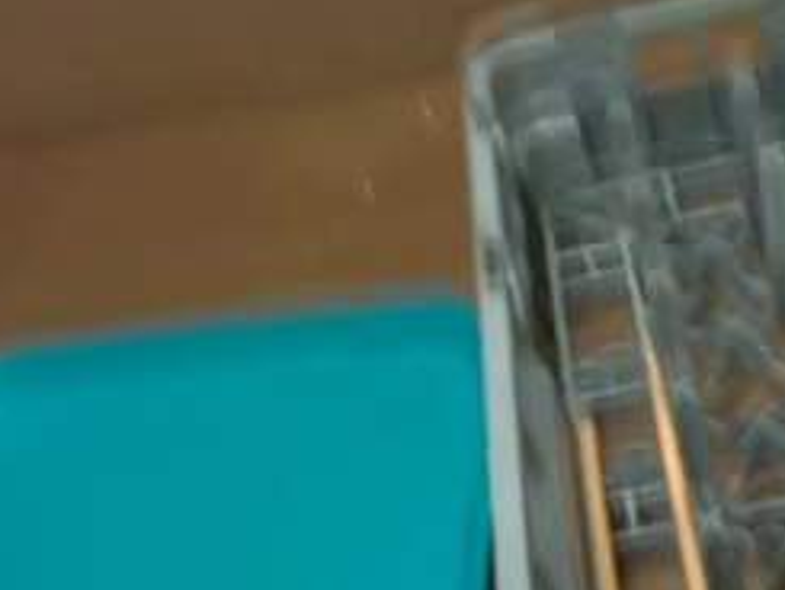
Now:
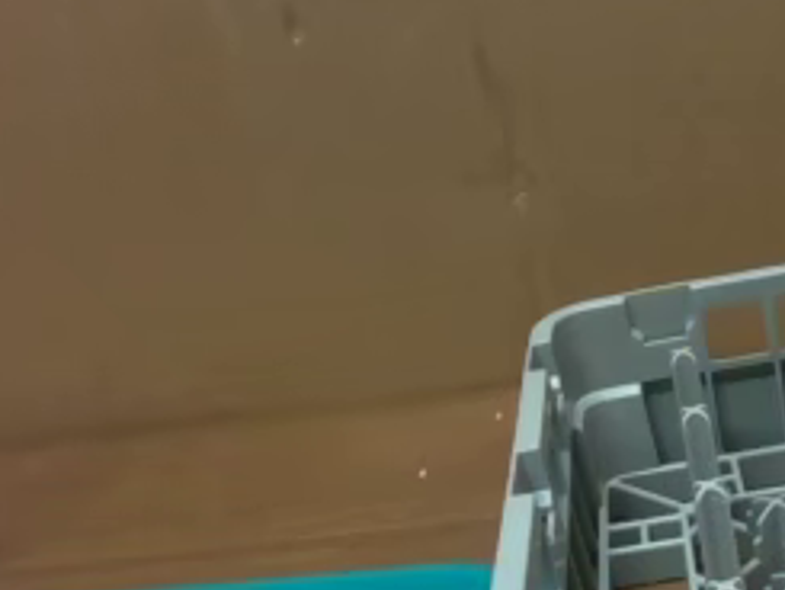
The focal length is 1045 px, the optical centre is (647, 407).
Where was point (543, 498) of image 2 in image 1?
[510, 281]
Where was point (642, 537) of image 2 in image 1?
[588, 265]
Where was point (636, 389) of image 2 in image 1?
[572, 119]
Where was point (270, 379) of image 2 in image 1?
[184, 81]
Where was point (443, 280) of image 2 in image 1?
out of view
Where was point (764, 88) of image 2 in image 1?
out of view
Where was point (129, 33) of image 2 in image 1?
out of view
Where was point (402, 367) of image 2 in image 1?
[319, 62]
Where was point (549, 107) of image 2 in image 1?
out of view
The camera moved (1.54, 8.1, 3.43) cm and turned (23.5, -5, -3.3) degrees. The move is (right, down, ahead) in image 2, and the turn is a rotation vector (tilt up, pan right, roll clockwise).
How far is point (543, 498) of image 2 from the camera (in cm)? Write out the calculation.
In image 1: (510, 281)
Lens distortion: small
Without the rotation = (510, 281) rotated by (-23.5, 5, 3.3) degrees = (595, 713)
Parallax in y = 713 − 498 = 215 px
Pixels from centre = 713 − 407 = 306 px
Depth = (focal length × move down − pixels from centre × move ahead) / parallax = (1045 × 8.1 − 306 × 3.43) / 215 = (8464.5 − 1049.58) / 215 = 7414.92 / 215 = 34.5 cm
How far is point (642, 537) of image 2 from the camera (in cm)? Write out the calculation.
In image 1: (588, 265)
Lens distortion: small
Without the rotation = (588, 265) rotated by (-23.5, 5, 3.3) degrees = (676, 701)
Parallax in y = 701 − 537 = 164 px
Pixels from centre = 701 − 407 = 294 px
Depth = (focal length × move down − pixels from centre × move ahead) / parallax = (1045 × 8.1 − 294 × 3.43) / 164 = (8464.5 − 1008.42) / 164 = 7456.08 / 164 = 45.5 cm
